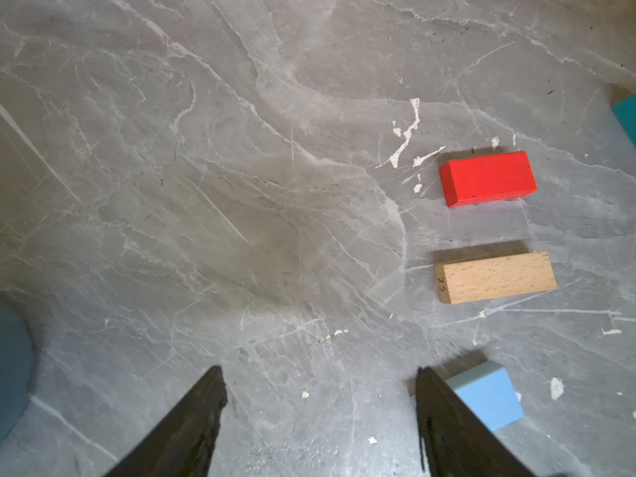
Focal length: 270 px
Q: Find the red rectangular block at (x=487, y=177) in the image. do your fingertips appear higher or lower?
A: lower
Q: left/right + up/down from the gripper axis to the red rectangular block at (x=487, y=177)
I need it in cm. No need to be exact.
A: right by 12; up by 4
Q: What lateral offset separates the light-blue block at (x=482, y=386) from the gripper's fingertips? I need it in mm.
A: right by 102
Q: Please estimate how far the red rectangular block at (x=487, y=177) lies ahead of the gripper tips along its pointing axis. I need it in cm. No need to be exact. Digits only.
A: 12
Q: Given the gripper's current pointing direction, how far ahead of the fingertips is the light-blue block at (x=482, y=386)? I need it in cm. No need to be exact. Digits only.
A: 4
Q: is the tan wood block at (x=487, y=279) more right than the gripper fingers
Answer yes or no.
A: yes
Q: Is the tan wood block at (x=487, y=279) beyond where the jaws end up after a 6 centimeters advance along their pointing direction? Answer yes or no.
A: yes
